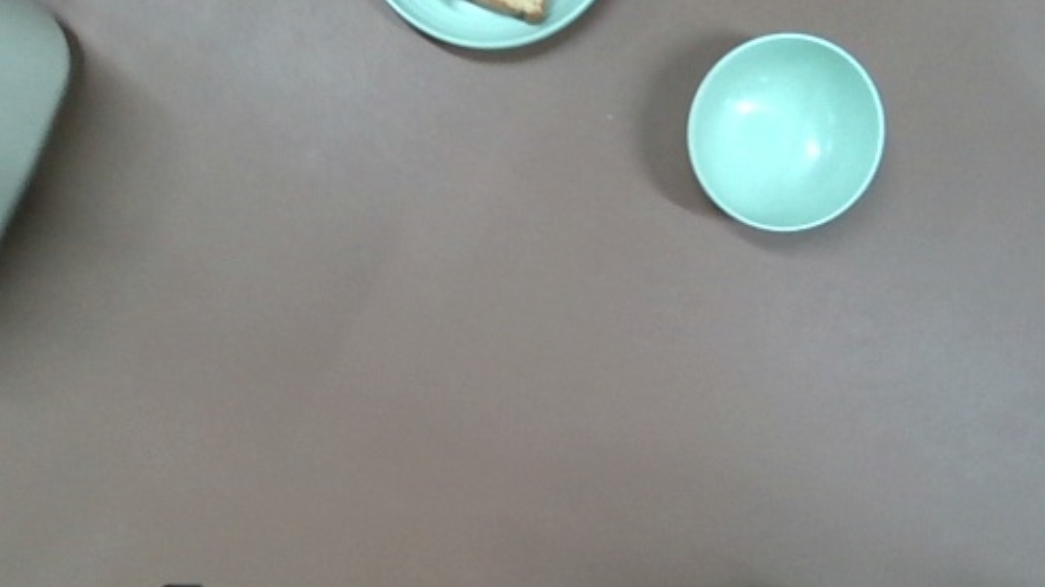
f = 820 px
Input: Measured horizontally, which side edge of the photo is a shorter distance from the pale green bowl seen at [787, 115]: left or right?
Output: right
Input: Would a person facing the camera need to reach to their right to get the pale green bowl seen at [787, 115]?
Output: no
